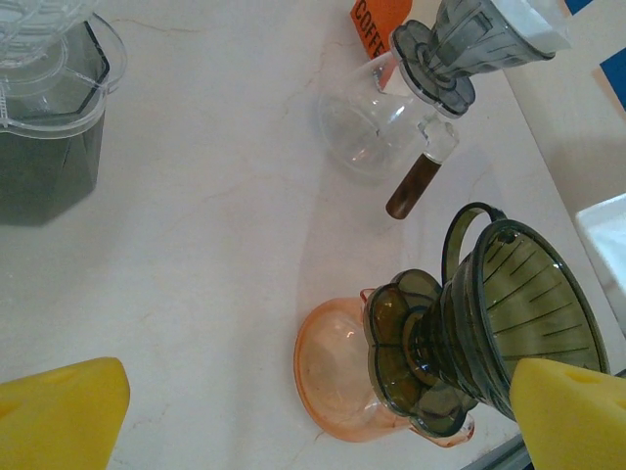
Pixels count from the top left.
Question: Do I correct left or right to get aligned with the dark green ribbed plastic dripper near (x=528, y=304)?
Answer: right

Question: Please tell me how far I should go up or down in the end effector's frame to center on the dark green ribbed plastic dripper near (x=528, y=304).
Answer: 5.8 centimetres down

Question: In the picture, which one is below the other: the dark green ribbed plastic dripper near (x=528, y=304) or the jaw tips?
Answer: the jaw tips

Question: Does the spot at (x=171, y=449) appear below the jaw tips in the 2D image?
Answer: yes

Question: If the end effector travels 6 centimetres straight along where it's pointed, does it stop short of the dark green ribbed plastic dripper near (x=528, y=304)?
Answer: yes

